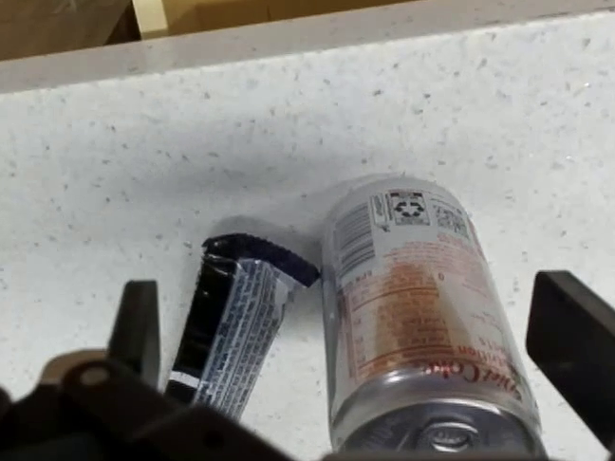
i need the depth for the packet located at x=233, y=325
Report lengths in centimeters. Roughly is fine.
Around 28 centimeters.
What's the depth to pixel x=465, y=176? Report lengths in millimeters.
Around 264 millimeters.
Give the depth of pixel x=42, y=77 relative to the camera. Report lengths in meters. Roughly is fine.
Around 0.25 meters.
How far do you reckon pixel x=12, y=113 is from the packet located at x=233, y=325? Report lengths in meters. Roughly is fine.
The distance is about 0.12 meters.
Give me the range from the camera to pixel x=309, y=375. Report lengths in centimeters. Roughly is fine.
32 centimeters from the camera.
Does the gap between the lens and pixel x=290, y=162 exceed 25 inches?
no
